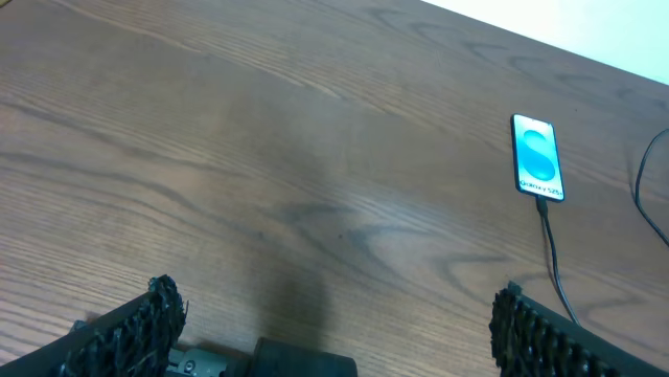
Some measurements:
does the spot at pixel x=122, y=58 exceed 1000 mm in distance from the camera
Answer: No.
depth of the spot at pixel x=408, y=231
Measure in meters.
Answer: 0.44 m.
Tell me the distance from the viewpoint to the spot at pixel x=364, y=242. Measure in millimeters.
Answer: 425 mm.
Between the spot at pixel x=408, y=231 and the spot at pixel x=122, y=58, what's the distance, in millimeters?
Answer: 480 mm.
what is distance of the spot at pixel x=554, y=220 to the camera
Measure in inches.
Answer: 20 in.
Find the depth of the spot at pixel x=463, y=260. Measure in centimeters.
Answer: 44 cm.
